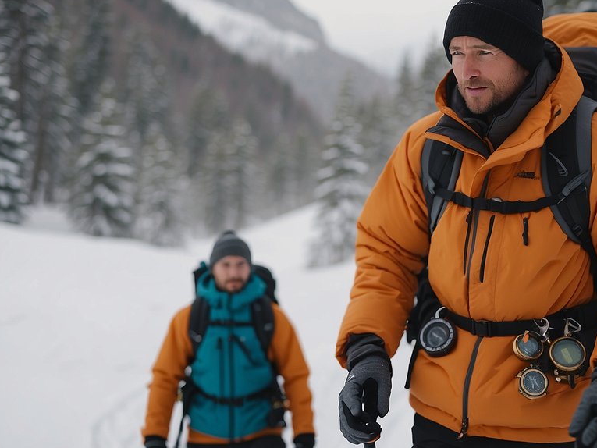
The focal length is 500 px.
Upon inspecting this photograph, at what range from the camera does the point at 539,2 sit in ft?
6.96

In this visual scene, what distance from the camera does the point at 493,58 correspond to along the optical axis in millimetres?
2027

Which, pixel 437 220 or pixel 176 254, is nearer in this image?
pixel 437 220

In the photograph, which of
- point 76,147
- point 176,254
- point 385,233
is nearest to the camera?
point 385,233

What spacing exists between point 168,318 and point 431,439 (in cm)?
930

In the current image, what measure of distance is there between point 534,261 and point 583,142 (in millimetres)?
519

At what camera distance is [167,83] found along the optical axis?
66.0m

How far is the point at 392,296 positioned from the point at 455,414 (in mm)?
542

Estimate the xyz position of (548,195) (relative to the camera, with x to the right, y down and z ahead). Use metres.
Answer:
(0.98, -0.11, 1.89)

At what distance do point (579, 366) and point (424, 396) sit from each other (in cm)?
66

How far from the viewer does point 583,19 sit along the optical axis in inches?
95.6

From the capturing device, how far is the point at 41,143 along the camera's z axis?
34.9 metres

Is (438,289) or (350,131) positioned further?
(350,131)

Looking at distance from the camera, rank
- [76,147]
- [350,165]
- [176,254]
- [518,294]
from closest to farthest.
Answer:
1. [518,294]
2. [176,254]
3. [350,165]
4. [76,147]

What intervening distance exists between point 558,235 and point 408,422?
14.6ft

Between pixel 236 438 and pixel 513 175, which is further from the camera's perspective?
pixel 236 438

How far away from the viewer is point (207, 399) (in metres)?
3.71

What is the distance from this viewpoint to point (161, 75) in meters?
61.7

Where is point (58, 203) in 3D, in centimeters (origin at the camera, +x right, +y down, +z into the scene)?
(-1959, -177, 4307)

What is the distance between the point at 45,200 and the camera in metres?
40.8

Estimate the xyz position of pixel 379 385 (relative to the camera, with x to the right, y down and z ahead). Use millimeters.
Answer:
(344, 675, 2100)

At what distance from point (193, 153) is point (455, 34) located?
201 feet

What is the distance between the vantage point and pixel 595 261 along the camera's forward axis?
197cm
